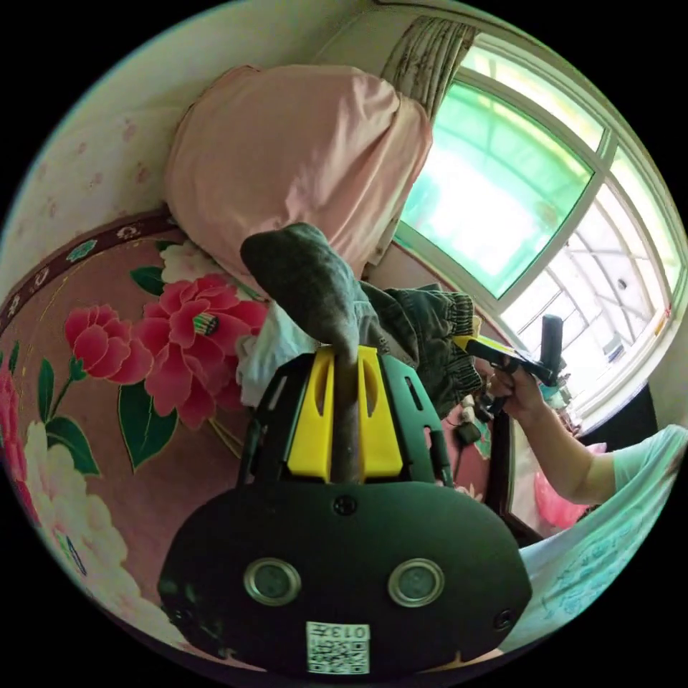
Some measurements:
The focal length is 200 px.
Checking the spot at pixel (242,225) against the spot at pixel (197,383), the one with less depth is the spot at pixel (197,383).
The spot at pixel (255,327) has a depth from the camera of 48.0 centimetres.
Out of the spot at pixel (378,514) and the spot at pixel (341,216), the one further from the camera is the spot at pixel (341,216).
